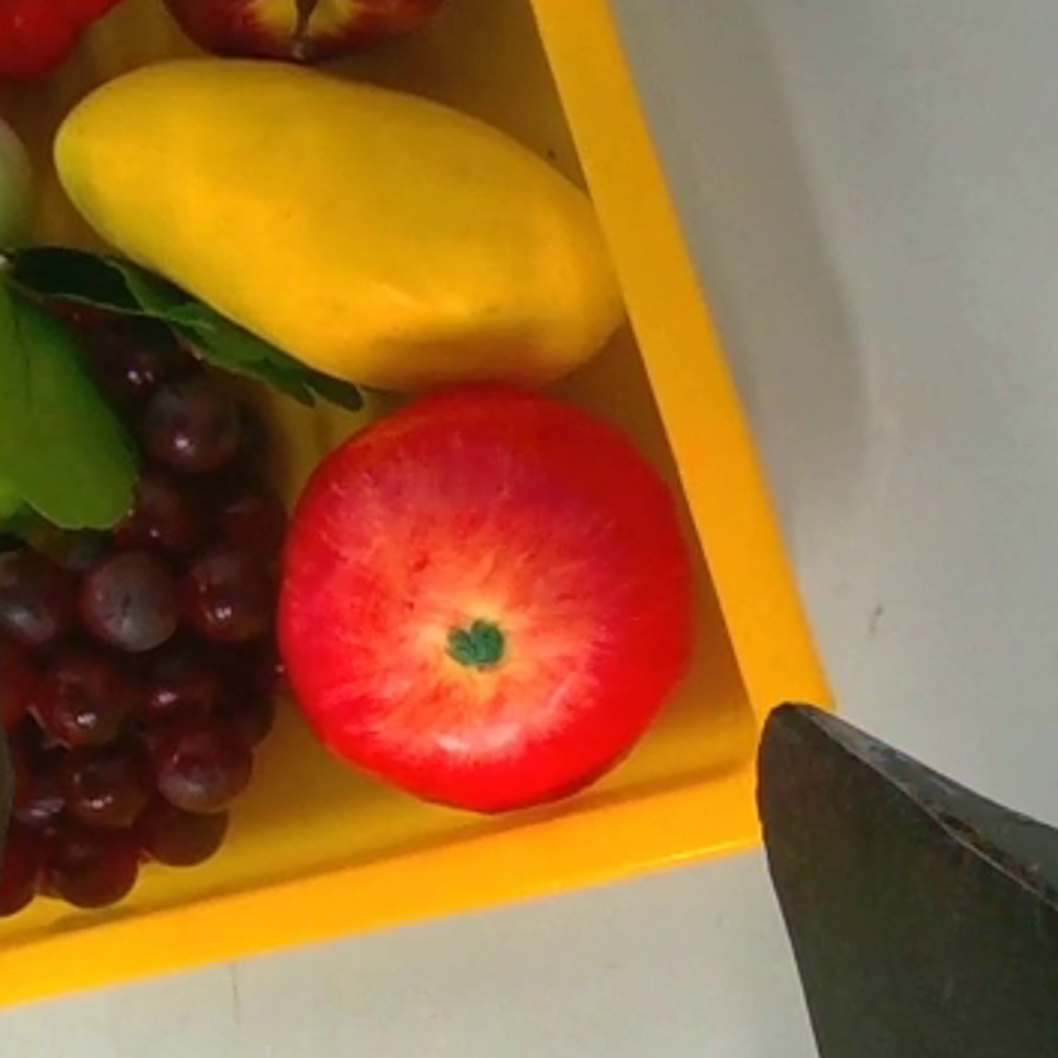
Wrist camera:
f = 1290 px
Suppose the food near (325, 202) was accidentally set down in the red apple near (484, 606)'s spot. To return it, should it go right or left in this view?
left
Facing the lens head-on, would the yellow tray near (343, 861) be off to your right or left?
right
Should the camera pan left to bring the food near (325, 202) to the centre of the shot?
yes
